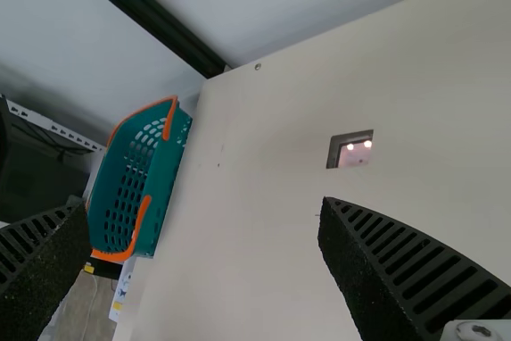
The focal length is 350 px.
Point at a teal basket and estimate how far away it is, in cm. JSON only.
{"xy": [129, 200], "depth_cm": 93.4}
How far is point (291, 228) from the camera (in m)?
0.503
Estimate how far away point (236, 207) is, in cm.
59.5
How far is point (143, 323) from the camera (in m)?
0.680
